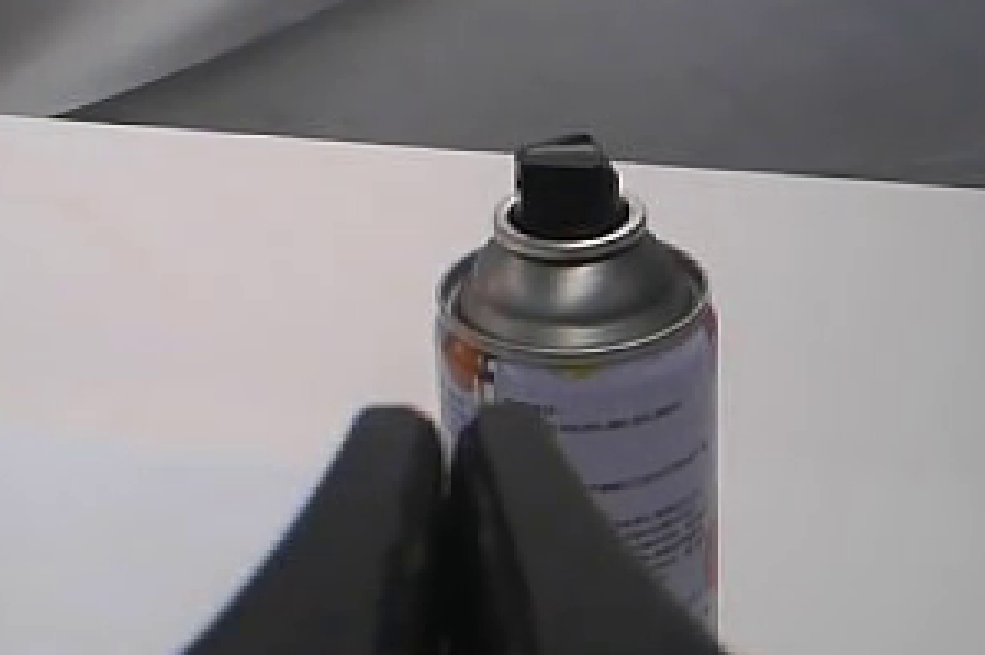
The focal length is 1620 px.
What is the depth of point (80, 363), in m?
0.592
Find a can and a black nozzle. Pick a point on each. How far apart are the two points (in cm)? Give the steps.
Can: pixel (581, 320), depth ≈ 32.3 cm
Black nozzle: pixel (568, 185), depth ≈ 33.4 cm
Offset in the image plane ≈ 2.7 cm
Depth offset = 33.4 - 32.3 = 1.1 cm
Distance = √(offset in the image plane² + depth offset²) = √(2.7² + 1.1²) = 2.9 cm
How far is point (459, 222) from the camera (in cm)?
68.4
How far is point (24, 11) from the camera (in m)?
1.069
